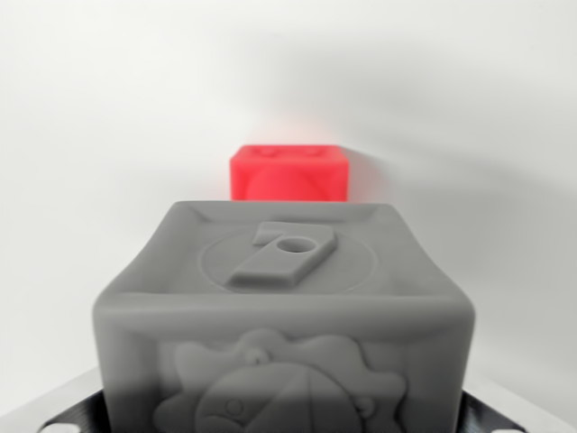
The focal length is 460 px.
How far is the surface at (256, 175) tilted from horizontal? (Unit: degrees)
about 9°
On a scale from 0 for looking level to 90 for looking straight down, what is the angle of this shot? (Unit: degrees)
about 74°
